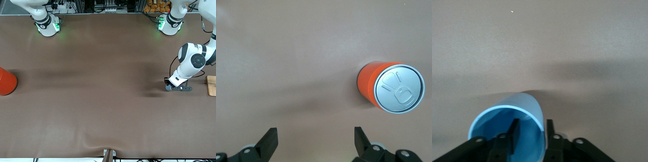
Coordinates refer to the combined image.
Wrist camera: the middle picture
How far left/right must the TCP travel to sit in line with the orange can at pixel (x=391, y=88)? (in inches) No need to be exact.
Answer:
9 to the right
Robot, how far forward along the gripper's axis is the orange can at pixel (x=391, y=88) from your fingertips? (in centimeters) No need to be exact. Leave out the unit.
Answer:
26
